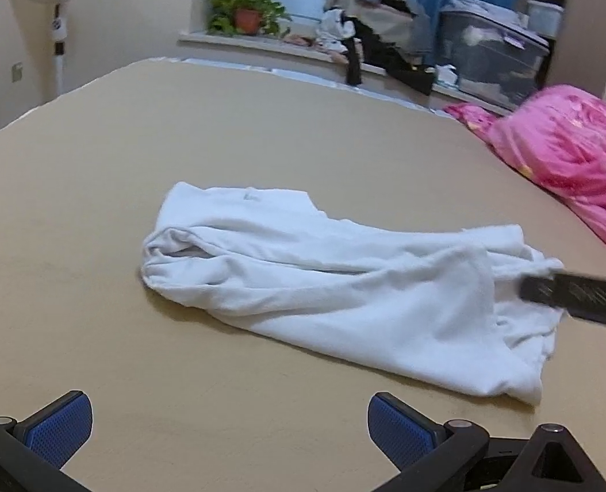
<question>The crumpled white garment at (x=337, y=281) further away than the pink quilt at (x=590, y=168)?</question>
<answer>no</answer>
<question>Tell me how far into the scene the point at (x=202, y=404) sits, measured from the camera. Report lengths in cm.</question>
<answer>The depth is 28.2 centimeters.</answer>
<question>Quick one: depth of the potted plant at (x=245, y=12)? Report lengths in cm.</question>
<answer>Estimated at 215.8 centimeters.</answer>
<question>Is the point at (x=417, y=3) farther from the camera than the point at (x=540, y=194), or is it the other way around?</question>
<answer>The point at (x=417, y=3) is further.</answer>
